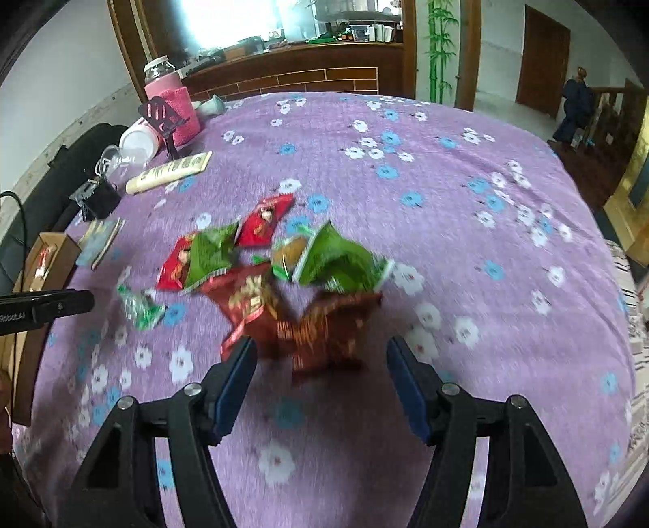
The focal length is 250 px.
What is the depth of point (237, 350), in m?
0.097
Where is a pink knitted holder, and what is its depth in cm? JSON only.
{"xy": [179, 100], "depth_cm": 29.3}
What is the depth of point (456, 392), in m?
0.069
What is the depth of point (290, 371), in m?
0.140
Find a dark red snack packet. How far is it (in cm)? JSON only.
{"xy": [258, 230], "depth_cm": 18.5}
